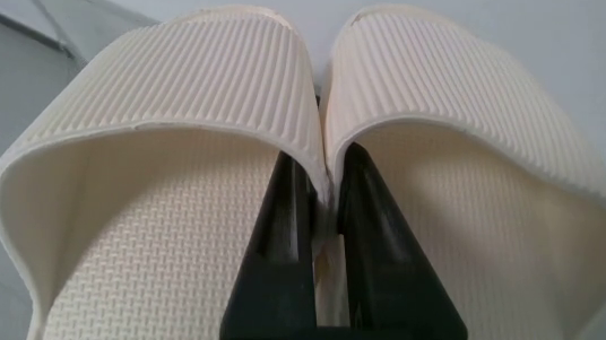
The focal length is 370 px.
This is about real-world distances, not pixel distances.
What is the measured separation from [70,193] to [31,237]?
0.125ft

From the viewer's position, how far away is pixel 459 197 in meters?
0.201

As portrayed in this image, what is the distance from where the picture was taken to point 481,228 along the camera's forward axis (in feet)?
0.653

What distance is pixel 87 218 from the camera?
0.190 metres

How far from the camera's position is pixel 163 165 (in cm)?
21.5

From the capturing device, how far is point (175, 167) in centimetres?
21.6

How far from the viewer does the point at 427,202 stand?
198mm

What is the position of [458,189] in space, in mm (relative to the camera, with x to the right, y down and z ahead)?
(83, 10, 199)

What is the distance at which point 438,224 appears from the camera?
19.7cm

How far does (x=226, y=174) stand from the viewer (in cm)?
21.5

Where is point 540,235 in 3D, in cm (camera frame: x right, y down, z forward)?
(12.4, 3.4, 19.4)

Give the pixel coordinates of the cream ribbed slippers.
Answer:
[198, 114]
